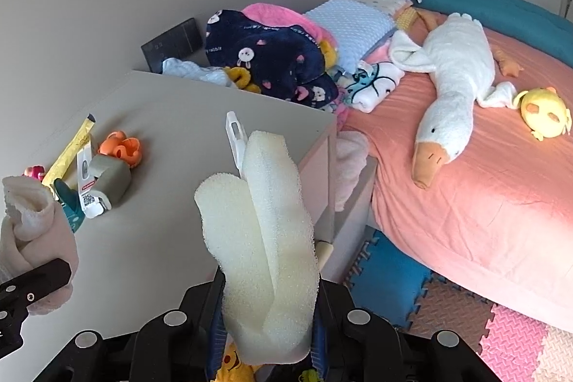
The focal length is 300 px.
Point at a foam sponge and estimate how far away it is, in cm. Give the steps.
Pixel: (258, 230)
Endpoints: (217, 261), (313, 237)
Apparent size = √((313 − 217)² + (261 − 237)²) = 99 px
Real size ≈ 3.2 cm
Depth = focal length × real size / apparent size = 300 × 3.2 / 99 = 9.7 cm
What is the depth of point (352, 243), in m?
0.85
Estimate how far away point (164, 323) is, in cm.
7.1
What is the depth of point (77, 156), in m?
0.37
